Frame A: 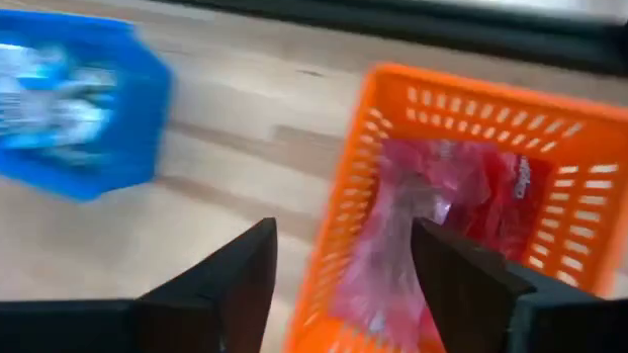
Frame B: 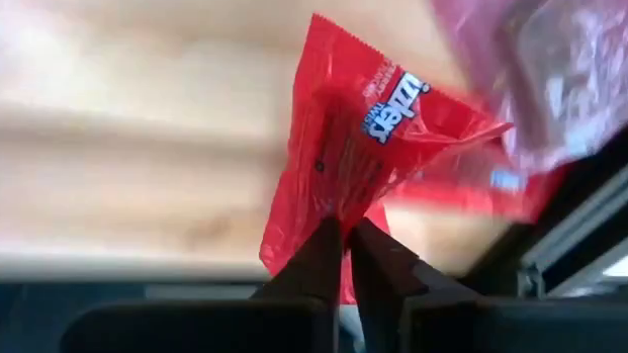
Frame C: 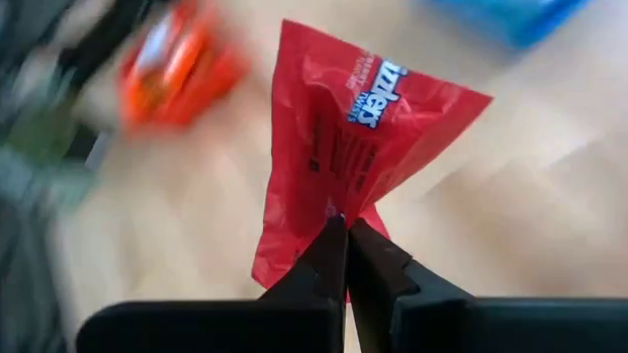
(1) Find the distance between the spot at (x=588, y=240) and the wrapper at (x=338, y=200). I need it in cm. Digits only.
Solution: 22.1
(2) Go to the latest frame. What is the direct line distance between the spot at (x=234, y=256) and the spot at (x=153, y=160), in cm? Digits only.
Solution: 18.3
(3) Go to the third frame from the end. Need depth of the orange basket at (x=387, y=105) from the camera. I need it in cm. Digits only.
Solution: 17.2
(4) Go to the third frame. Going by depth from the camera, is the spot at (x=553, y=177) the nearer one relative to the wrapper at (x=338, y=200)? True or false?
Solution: false
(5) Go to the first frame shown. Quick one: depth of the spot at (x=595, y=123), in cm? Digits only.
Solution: 12.9
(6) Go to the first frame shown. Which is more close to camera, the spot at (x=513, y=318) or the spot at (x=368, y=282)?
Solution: spot at (x=513, y=318)
